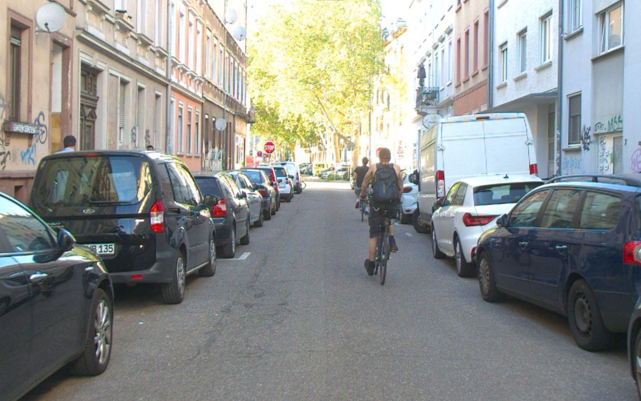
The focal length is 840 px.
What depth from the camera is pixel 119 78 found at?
77.6ft

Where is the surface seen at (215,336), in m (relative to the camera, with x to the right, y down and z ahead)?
(-0.96, 1.18, 7.79)

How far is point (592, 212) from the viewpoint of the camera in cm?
778

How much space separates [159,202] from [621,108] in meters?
11.4

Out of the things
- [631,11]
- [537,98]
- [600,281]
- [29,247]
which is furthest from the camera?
[537,98]

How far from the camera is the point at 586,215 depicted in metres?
7.83

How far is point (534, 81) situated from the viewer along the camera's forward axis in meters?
24.2

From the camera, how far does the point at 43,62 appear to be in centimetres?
1733

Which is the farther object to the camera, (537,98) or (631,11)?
(537,98)

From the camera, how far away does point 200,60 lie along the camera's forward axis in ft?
127

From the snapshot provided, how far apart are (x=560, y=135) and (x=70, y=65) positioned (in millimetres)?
12019

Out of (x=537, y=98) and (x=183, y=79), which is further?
(x=183, y=79)

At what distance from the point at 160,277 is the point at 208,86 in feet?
107

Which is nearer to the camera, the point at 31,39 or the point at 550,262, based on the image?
the point at 550,262

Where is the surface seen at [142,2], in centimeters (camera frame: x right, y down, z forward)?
(-570, -603, 2677)

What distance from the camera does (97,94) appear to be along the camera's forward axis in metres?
22.1

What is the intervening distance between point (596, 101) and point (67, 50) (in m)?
12.1

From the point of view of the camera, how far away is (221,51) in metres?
46.0

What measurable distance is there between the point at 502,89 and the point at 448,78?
1313 cm

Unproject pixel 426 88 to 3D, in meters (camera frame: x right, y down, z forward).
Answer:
(6.49, -6.52, 51.05)

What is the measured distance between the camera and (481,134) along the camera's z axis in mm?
16333

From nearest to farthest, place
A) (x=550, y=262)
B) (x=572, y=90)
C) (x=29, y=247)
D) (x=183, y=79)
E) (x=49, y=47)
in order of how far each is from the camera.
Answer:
(x=29, y=247), (x=550, y=262), (x=49, y=47), (x=572, y=90), (x=183, y=79)

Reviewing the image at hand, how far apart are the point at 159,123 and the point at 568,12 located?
49.5ft
